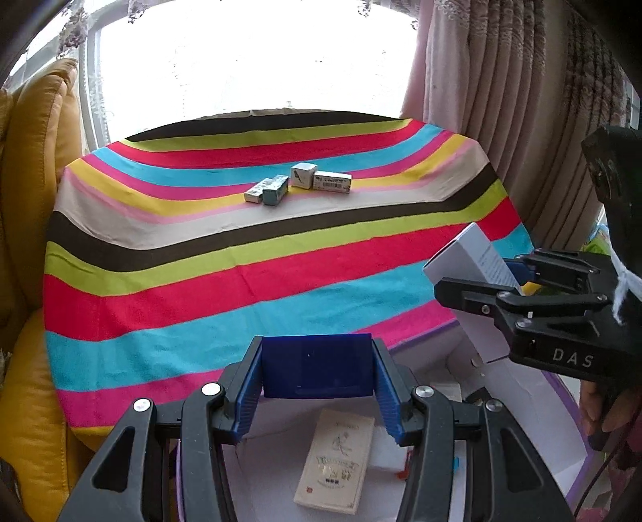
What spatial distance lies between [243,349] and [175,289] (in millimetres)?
117

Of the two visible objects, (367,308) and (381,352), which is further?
(367,308)

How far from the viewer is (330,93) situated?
0.552 m

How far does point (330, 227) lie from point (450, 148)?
0.386 m

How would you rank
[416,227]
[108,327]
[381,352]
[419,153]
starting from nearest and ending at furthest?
[381,352] → [108,327] → [416,227] → [419,153]

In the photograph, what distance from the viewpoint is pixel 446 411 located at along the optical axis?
2.34 inches

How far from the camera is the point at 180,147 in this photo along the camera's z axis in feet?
1.420

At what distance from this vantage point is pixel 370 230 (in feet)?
1.149

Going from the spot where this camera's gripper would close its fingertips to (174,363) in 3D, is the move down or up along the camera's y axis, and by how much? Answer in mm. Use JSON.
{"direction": "down", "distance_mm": 43}

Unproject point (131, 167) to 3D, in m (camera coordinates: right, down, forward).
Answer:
(-0.350, -0.210, 0.330)

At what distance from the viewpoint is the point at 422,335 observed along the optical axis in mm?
185

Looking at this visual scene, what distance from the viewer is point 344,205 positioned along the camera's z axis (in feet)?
1.303

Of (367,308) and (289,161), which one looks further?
(289,161)

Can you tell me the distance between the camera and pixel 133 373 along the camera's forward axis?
0.174m

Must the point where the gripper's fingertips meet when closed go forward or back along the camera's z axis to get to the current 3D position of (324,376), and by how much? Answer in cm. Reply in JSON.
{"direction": "back", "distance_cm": 3.7}

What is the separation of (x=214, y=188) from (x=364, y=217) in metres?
0.284

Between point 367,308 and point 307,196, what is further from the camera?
point 307,196

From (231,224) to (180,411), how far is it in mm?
315

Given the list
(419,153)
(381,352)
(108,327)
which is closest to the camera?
(381,352)

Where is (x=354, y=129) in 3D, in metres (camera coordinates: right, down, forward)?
(0.096, -0.389, 0.555)

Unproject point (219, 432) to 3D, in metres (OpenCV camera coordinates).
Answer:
(-0.029, 0.046, 0.059)

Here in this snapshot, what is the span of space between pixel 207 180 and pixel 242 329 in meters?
0.348

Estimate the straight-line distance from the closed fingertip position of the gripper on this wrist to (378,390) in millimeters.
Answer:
51

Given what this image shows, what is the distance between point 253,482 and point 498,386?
27.4cm

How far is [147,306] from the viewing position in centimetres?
22.8

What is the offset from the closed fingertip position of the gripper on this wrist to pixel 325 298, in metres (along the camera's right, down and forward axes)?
(0.008, -0.014, 0.127)

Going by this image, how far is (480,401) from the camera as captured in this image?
19.4 cm
